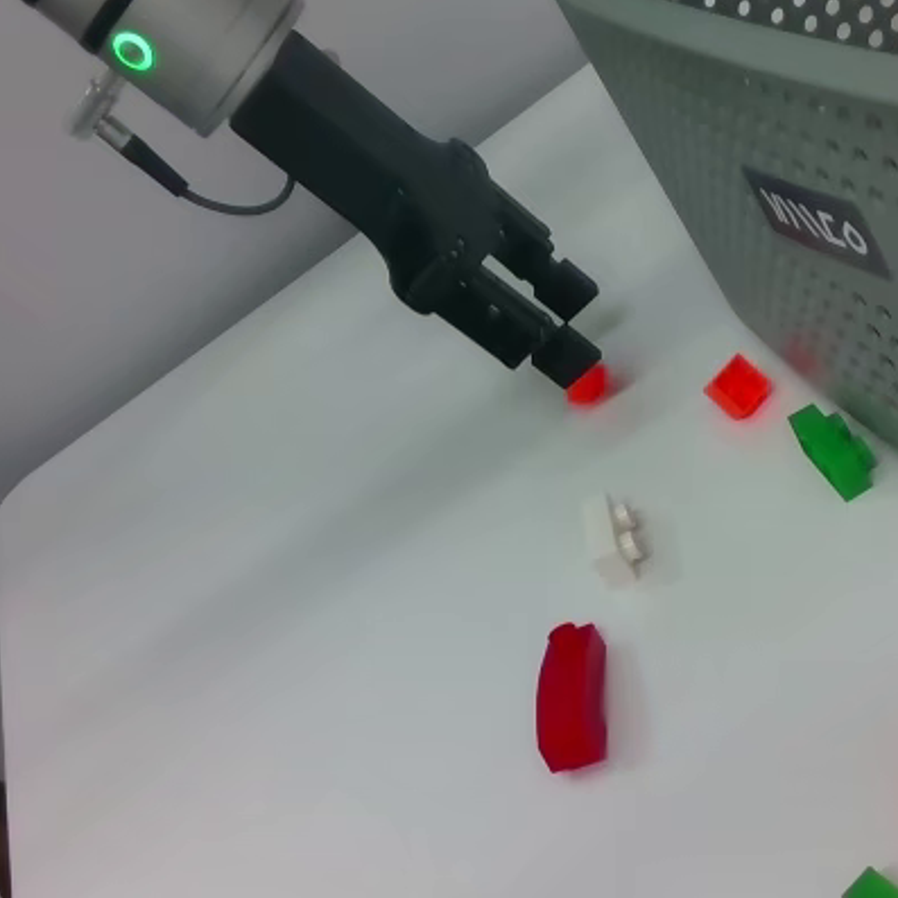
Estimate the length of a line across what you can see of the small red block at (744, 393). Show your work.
Actual span ≈ 1.9 cm
Edges: (721, 370), (759, 409)
Span in the image = √((759 − 721)² + (409 − 370)²) = 54 px
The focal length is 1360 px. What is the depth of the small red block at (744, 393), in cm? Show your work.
Distance = focal length × actual span / span in the image = 1360 × 1.9 / 54 = 47.9 cm
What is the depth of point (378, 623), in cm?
49.1
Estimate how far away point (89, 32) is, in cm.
40.4
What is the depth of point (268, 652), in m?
0.52
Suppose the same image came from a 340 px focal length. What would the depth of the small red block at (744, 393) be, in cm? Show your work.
Distance = focal length × actual span / span in the image = 340 × 1.9 / 54 = 12.0 cm
